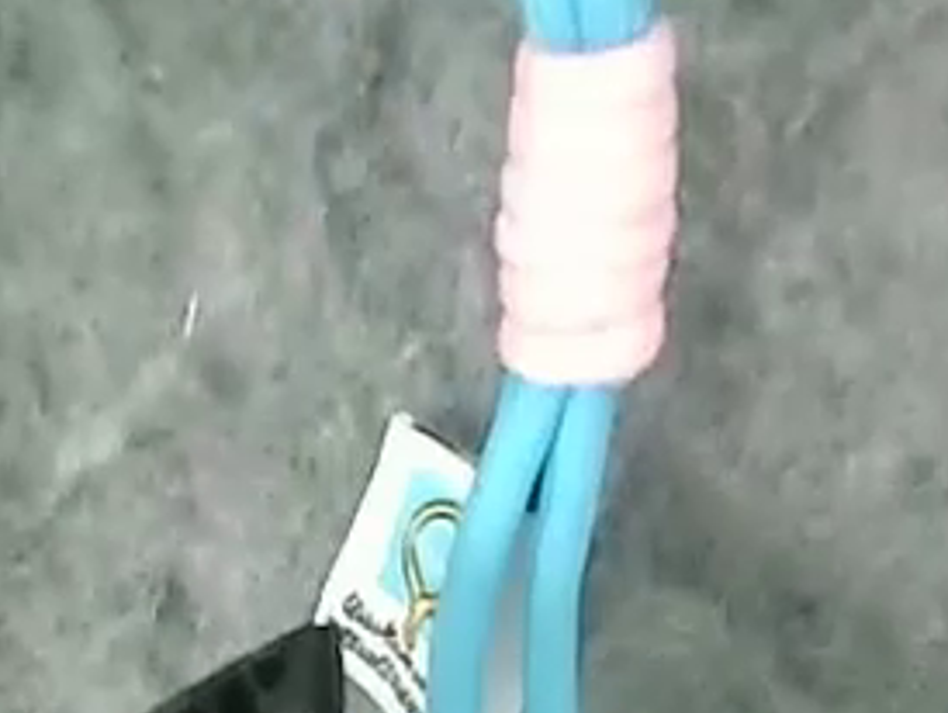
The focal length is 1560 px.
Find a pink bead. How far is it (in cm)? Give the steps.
Pixel: (589, 181)
Opposite edges: (586, 53), (586, 385)
Span in pixels = 385 - 53 = 332 px
Real span ≈ 2.9 cm
Distance = focal length · real span / span in pixels = 1560 · 2.9 / 332 = 13.6 cm
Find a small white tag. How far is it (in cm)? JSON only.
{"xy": [382, 590], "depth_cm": 17.1}
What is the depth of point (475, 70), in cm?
16.7
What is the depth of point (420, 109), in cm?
16.7
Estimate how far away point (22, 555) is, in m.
0.17
